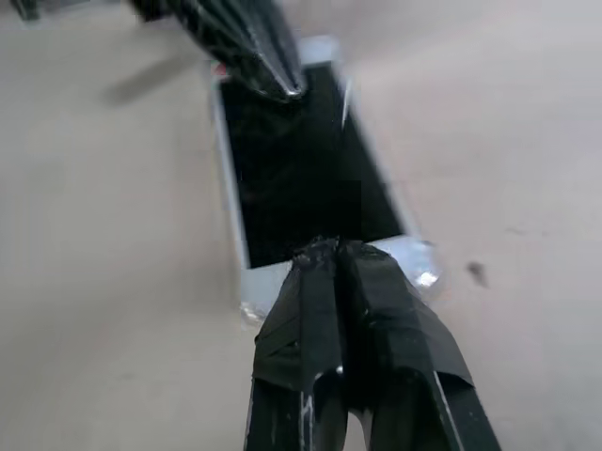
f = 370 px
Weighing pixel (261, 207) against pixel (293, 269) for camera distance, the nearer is pixel (293, 269).
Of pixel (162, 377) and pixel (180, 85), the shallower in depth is pixel (162, 377).
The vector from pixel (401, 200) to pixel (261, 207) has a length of 50 millimetres.
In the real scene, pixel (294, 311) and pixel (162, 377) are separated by 66 millimetres, point to point.
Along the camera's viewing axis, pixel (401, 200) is 132 millimetres out.
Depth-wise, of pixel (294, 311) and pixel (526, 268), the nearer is pixel (294, 311).
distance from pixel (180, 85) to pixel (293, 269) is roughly 136 millimetres
